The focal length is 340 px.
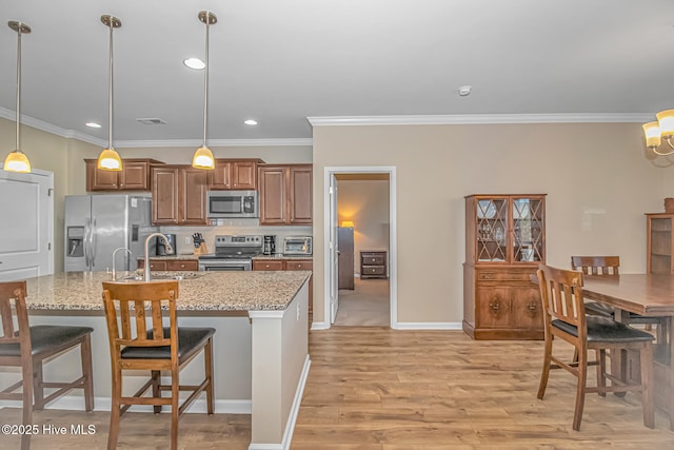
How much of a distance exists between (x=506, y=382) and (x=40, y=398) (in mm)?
3409

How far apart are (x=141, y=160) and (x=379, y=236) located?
570cm

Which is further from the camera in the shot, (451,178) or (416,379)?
(451,178)

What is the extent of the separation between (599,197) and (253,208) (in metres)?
4.55

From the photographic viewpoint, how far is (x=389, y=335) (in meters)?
4.11

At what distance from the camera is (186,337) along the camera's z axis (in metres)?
2.10

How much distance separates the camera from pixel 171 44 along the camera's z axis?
2590 millimetres

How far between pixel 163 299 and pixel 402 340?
9.49 ft

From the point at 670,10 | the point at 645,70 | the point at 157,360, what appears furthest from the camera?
the point at 645,70

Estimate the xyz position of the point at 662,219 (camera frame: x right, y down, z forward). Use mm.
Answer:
(3848, -62, 4066)

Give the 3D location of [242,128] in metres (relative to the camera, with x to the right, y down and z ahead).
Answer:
(-1.31, -1.35, 4.80)

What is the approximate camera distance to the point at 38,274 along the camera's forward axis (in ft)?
15.0

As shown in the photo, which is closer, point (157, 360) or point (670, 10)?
point (157, 360)

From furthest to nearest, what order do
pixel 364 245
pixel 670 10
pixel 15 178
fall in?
1. pixel 364 245
2. pixel 15 178
3. pixel 670 10

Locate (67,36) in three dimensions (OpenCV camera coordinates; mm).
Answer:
(-1925, -1349, 2465)

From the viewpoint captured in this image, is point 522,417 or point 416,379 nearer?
point 522,417

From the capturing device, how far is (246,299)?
6.58 feet

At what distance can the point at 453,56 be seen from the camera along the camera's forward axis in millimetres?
2773

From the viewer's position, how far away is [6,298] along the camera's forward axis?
5.78 feet

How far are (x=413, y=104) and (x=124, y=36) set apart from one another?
2759 mm

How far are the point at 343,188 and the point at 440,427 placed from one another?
23.0 feet

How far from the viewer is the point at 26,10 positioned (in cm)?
218

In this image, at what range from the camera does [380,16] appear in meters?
2.25
